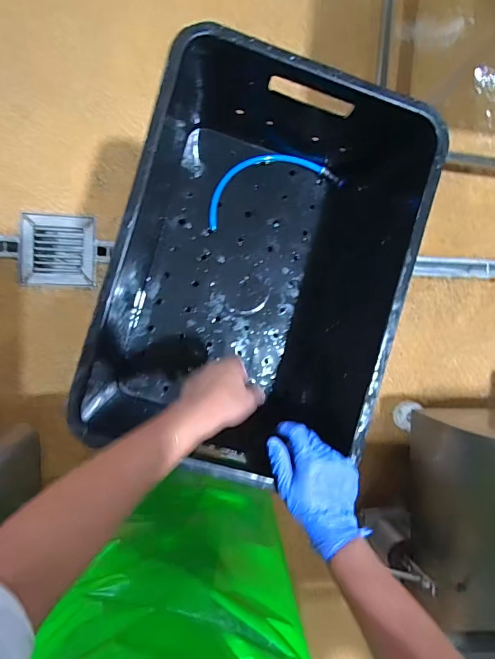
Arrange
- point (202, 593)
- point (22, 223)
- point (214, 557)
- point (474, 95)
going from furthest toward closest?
1. point (474, 95)
2. point (22, 223)
3. point (214, 557)
4. point (202, 593)

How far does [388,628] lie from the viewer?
1.257 ft

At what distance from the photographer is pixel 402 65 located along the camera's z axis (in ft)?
4.077

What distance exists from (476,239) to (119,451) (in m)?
1.311

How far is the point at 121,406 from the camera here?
0.696 meters

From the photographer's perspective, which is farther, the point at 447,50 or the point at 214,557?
the point at 447,50

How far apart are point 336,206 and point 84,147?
76.6 cm

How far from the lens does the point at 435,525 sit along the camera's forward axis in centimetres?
110.4

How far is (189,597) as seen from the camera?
56.8cm

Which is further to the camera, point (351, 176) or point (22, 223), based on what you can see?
point (22, 223)

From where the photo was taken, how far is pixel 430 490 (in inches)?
44.17

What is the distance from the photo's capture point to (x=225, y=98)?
2.043ft

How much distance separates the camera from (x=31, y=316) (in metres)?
1.175

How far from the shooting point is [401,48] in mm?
1220

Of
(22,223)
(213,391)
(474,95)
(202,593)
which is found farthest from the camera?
(474,95)

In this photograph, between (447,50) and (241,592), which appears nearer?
(241,592)

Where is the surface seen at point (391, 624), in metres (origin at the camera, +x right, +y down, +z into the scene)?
(0.131, 0.268, 0.385)

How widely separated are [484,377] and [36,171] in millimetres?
1442

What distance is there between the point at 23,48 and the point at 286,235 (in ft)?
3.123

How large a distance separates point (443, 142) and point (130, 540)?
73.4 centimetres

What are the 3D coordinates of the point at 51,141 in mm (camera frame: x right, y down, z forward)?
(-527, -507, 1141)

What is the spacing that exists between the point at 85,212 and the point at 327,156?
0.723 meters

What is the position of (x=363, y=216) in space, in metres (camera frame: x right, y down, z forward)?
(0.195, -0.190, 0.714)
